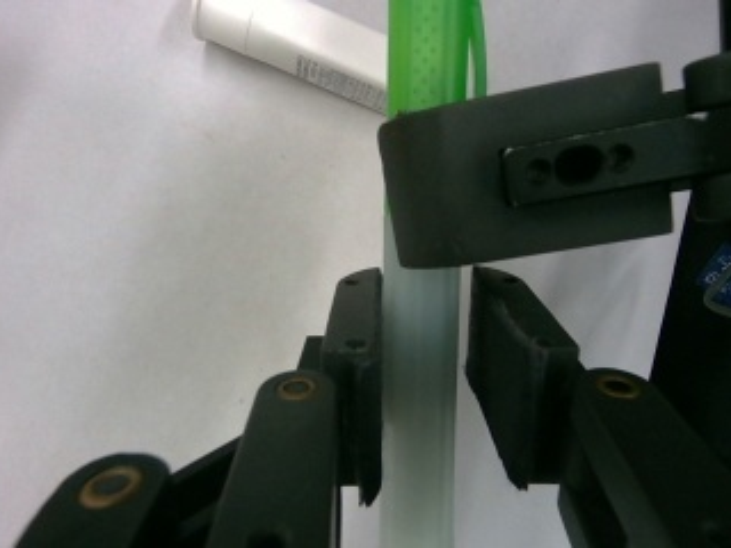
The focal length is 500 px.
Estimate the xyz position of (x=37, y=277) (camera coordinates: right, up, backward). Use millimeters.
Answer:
(-105, -1, -161)

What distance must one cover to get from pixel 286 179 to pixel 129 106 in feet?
0.193

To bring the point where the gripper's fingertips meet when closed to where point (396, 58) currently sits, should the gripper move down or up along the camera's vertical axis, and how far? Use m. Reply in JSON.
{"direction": "up", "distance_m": 0.043}

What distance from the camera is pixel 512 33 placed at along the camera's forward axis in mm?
197

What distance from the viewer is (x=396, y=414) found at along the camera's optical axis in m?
0.086

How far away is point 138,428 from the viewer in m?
0.159

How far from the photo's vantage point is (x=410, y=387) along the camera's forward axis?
0.278 feet

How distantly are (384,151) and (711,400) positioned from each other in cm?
19.2

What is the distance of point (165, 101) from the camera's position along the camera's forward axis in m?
0.174

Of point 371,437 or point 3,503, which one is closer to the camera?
point 371,437

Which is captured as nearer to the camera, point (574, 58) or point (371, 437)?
point (371, 437)

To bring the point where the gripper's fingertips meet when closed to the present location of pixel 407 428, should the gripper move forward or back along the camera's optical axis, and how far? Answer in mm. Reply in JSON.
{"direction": "back", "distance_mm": 27}

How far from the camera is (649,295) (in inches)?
7.50

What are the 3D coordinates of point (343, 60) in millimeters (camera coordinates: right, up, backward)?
(-7, 70, -162)

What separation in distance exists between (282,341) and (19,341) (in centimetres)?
8.1

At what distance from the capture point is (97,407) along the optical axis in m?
0.158

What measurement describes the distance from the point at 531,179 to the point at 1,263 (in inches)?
6.61

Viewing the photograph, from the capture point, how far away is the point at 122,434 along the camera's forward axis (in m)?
0.158

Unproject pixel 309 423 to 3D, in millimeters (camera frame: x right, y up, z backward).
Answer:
(-7, -19, -62)

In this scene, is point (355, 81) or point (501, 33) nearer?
point (355, 81)

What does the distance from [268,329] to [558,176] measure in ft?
0.407

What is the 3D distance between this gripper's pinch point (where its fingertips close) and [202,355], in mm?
89

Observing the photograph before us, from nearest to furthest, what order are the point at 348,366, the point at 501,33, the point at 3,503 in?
the point at 348,366
the point at 3,503
the point at 501,33

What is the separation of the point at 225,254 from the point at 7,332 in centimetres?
7.0

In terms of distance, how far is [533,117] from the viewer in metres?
0.065

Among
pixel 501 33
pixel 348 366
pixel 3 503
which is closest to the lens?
pixel 348 366

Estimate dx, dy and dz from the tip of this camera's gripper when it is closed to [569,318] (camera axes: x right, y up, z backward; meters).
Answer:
(0.063, -0.010, -0.072)
